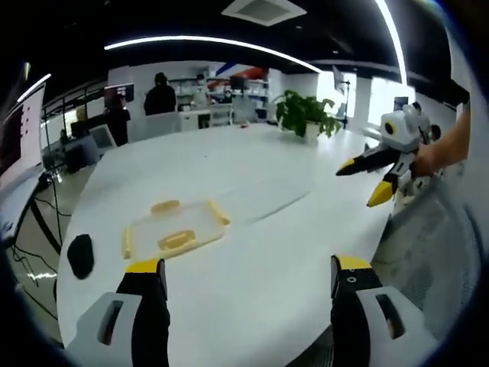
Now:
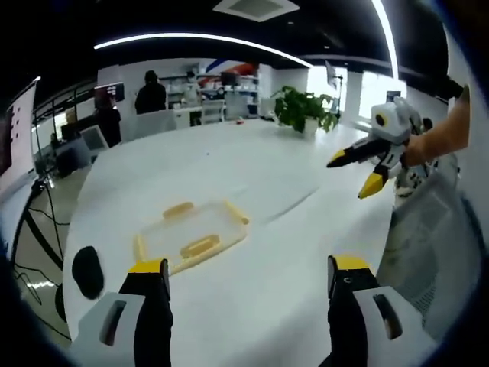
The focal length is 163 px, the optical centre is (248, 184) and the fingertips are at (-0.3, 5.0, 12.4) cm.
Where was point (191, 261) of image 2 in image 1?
[167, 253]
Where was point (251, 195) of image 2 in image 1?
[238, 197]
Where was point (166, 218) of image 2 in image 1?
[154, 213]
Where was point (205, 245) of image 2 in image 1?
[181, 239]
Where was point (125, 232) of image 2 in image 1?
[119, 224]
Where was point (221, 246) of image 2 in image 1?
[196, 242]
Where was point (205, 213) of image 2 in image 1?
[188, 212]
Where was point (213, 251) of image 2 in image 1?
[189, 246]
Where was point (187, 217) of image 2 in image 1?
[172, 214]
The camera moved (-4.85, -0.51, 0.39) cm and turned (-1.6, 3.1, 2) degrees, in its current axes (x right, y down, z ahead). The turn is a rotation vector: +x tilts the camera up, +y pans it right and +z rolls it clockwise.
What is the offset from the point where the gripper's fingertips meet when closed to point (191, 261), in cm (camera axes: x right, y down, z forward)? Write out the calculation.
Match in image 1: (167, 253)
Lens distortion: too large to triangulate
Estimated depth ~ 20.0 cm
Right of the camera ~ -8.1 cm
Down from the camera ~ 10.9 cm
Offset = (right, down, depth) - fingertips = (-8.1, 10.9, 20.0) - (-0.3, 5.0, 12.4) = (-7.8, 5.9, 7.6) cm
Is that point where the fingertips would close? no
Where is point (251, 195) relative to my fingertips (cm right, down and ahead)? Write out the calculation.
Match in image 1: (238, 197)
Lens distortion: small
Without the rotation = (238, 197) rotated by (1.6, -3.1, -2) degrees = (230, 193)
Parallax in x = 230 - 251 = -21 px
Pixels from centre = 230 - 248 = -18 px
Depth = (focal length * move right - pixels from centre * move ahead) / parallax = (163 * (-4.85) - (-18) * 0.39) / (-21) = (-790.55 - (-7.02)) / (-21) = -783.53 / (-21) = 37.3 cm
Right of the camera = (x - centre x) * depth / focal length = (251 - 248) * 37.3 / 163 = 0.7 cm
Down from the camera = (y - centre y) * depth / focal length = (195 - 184) * 37.3 / 163 = 2.5 cm
Offset = (right, down, depth) - fingertips = (0.7, 2.5, 37.3) - (-0.3, 5.0, 12.4) = (1.0, -2.5, 24.9) cm
Is that point where the fingertips would close? no
